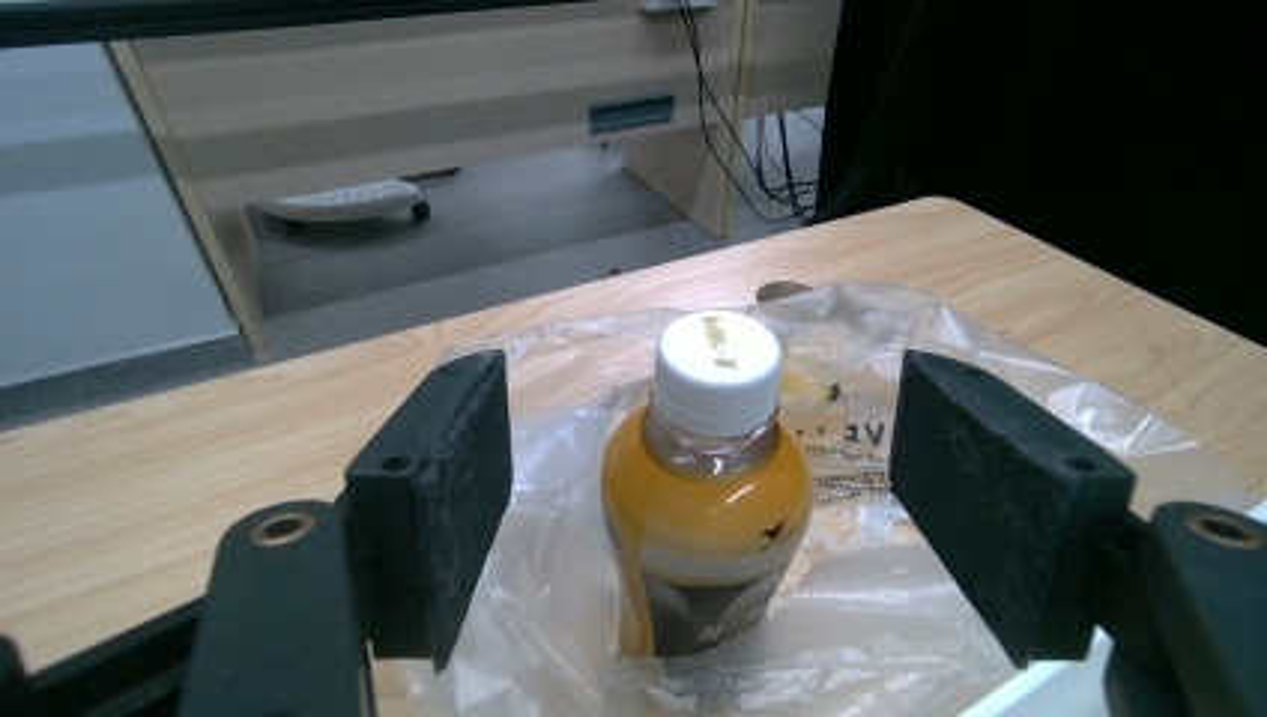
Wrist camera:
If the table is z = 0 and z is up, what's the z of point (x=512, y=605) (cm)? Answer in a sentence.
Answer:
Its height is 7.2 cm.
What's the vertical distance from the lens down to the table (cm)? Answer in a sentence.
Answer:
The camera is at 25.5 cm.
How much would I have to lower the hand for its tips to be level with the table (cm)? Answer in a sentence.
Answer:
I'd estimate 18.0 cm.
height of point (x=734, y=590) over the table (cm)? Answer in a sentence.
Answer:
It's 10.6 cm up.
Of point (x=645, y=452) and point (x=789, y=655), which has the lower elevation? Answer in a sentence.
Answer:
Point (x=789, y=655) is lower.
